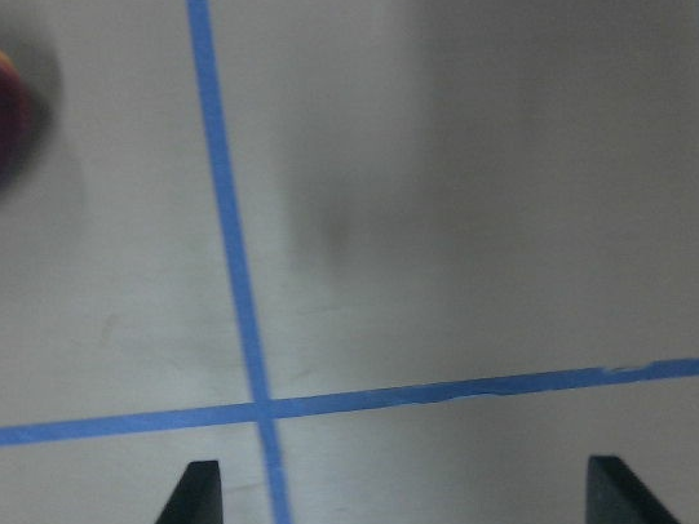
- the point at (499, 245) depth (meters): 0.293
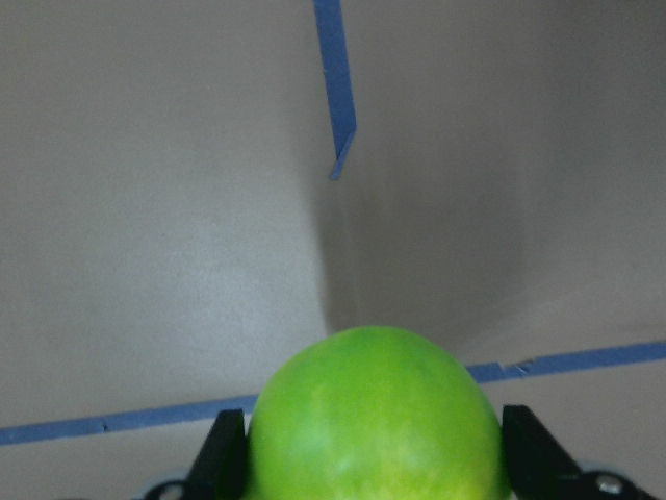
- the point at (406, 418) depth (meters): 0.122
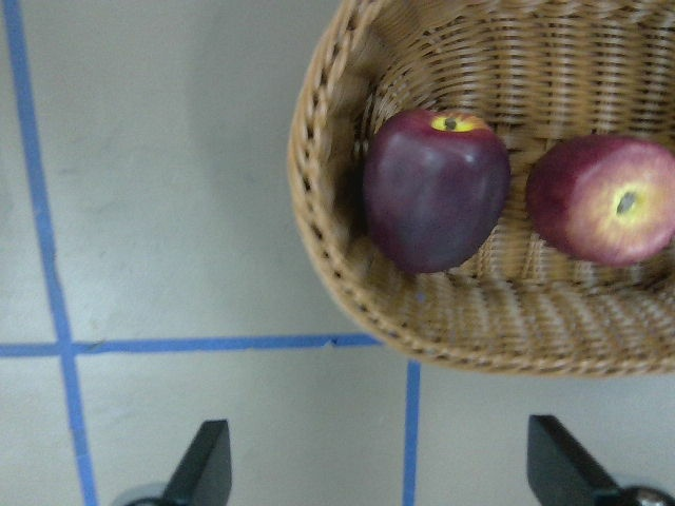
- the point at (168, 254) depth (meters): 0.315
